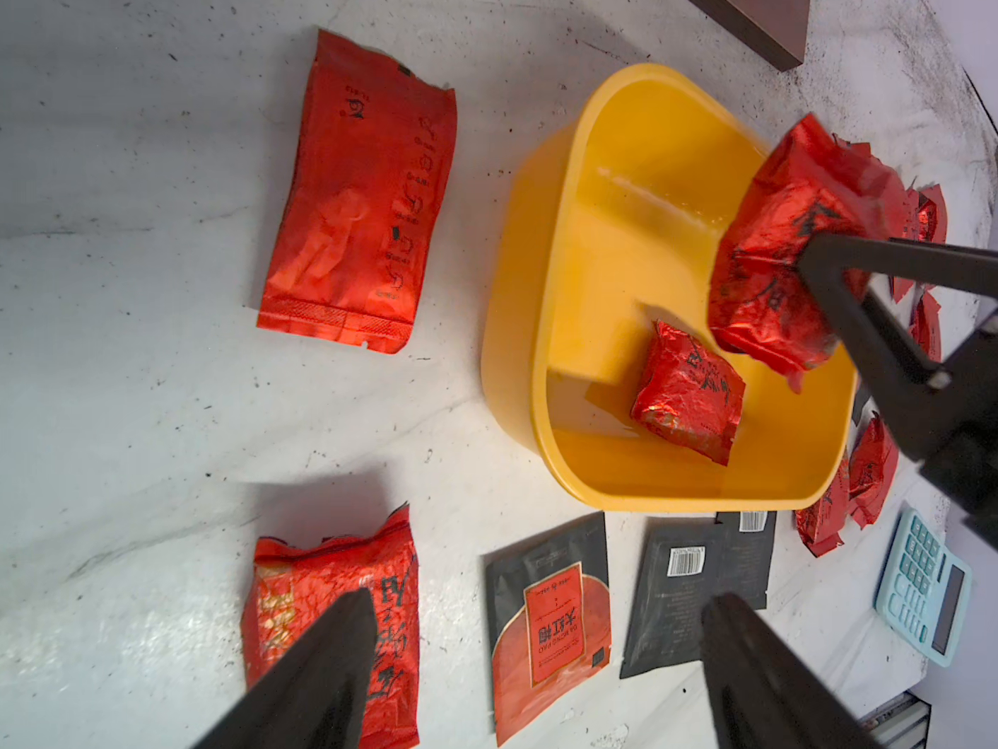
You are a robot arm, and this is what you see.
Prompt: Figure out the length of the red pouch at pixel (x=380, y=124).
A: 356 mm
B: 104 mm
C: 659 mm
D: 193 mm
Response: B

Prompt: Say the depth of the pale blue calculator at pixel (x=926, y=578).
A: 214 mm
B: 886 mm
C: 552 mm
D: 344 mm
Response: C

Prompt: How much distance separates the camera from the yellow box at pixel (x=625, y=198)?
A: 260 mm
B: 123 mm
Response: A

Prompt: Distance from the red pouch at pixel (x=380, y=124) to the yellow box at pixel (x=625, y=198)?
A: 135 mm
B: 265 mm
Response: A

